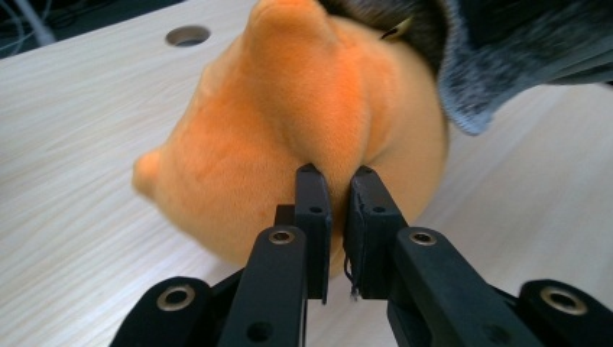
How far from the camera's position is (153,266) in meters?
0.184

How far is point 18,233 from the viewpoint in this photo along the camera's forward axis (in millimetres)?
196

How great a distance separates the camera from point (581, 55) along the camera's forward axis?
11.5 centimetres

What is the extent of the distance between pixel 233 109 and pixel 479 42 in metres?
0.097

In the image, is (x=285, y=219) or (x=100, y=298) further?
(x=100, y=298)

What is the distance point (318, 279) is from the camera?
8.0 centimetres

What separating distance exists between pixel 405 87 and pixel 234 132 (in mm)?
57

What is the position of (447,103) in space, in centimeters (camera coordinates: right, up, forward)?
(4.8, 2.3, 10.4)

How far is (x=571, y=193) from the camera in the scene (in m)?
0.221

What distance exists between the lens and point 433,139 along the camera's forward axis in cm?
11.2

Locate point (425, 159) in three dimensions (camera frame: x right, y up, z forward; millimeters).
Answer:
(44, 5, 114)

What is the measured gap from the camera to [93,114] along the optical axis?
0.878 feet

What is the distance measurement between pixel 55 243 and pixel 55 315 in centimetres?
4.7

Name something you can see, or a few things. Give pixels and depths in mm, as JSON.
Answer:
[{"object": "orange cloth", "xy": [304, 123], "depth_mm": 92}]

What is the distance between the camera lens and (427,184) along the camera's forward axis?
0.121 m

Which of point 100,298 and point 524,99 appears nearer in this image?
point 100,298

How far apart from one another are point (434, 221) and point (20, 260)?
0.255m

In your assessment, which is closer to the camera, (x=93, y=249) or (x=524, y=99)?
(x=93, y=249)
